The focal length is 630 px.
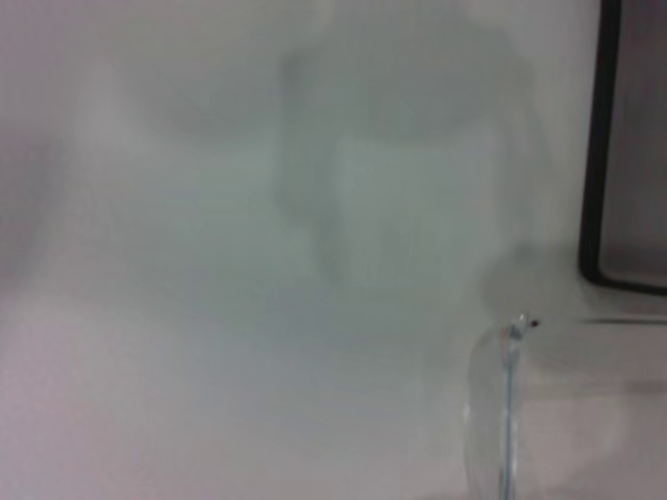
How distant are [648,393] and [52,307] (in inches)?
8.82

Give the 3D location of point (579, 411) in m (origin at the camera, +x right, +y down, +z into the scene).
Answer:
(0.090, 0.060, 0.238)

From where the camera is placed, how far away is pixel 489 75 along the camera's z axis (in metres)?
0.254

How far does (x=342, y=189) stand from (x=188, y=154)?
61 mm

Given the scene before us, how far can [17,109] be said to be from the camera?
0.786ft

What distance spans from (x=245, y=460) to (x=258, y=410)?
18mm

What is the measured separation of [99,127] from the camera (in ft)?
0.793

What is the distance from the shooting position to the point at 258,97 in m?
0.247

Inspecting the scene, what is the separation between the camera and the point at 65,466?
226mm

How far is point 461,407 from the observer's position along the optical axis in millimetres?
236

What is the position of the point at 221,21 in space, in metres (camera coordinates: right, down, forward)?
(-0.047, -0.091, 0.250)

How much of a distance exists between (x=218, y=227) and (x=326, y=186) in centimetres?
4.4

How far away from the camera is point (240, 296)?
0.777 feet

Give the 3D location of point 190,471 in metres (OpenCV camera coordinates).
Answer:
(-0.054, 0.079, 0.229)

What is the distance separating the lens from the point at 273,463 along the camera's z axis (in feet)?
0.755

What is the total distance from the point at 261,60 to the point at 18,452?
0.170 m

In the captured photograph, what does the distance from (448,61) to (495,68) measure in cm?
1.9

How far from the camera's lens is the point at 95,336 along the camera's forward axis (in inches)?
9.14
